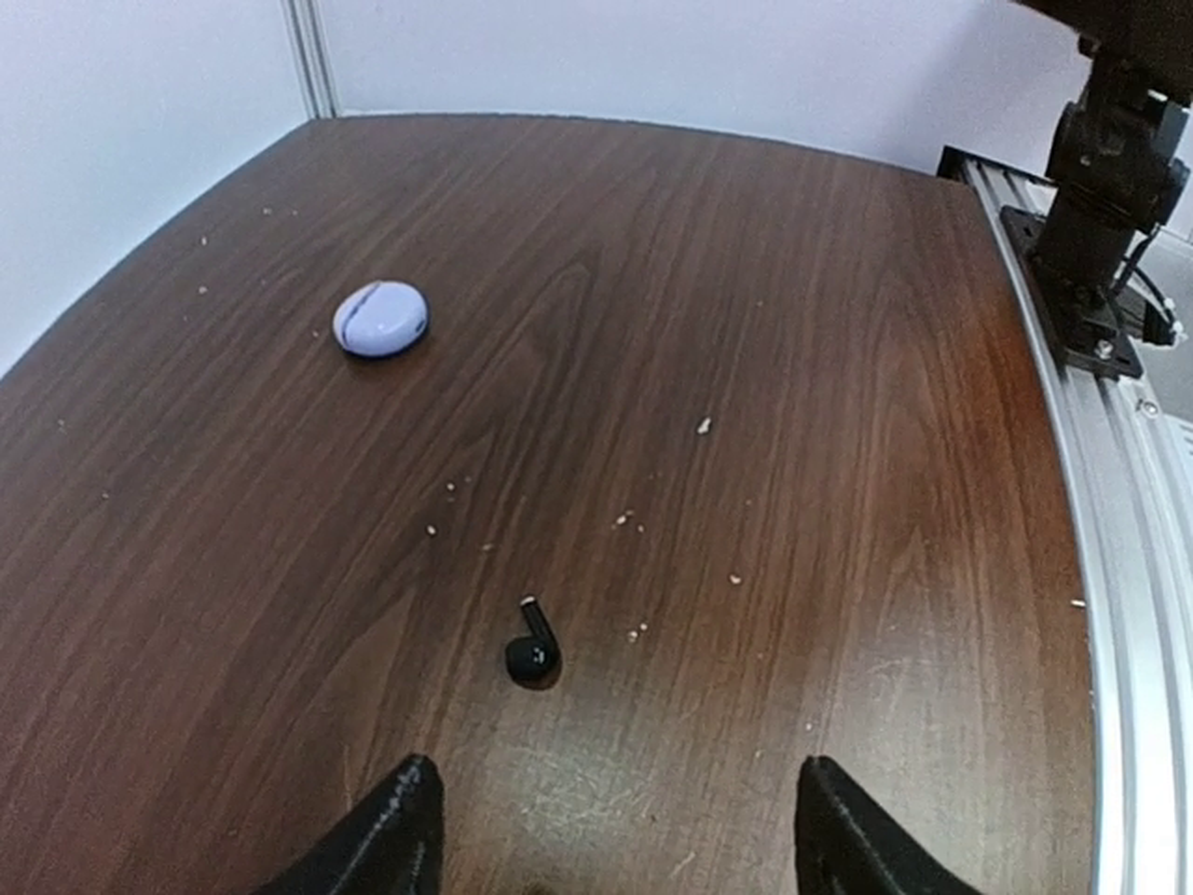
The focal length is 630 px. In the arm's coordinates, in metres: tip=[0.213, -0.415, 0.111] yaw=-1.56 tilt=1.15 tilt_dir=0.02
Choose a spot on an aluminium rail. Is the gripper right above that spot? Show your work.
Aluminium rail: pixel (1119, 560)
Going straight down, the gripper lands at: (626, 854)
Gap right in the picture ≈ 0.227 m
Gap up in the picture ≈ 0.095 m
Picture right, in the arm's axes = (cos(yaw), sin(yaw)) = (cos(-1.56), sin(-1.56)) = (0.011, -1.000)
Picture up, in the arm's axes = (-sin(yaw), cos(yaw)) = (1.000, 0.011)
Move = gap right × picture right + gap up × picture up = 0.227 × (0.011, -1.000) + 0.095 × (1.000, 0.011) = (0.097, -0.226) m
Target = tip + move = (0.213, -0.415) + (0.097, -0.226) = (0.310, -0.641) m
Length of the move = √(0.097² + (-0.226)²) = 0.246 m
Lined up (within 0.02 m)? 0.246 ≥ 0.02, so no
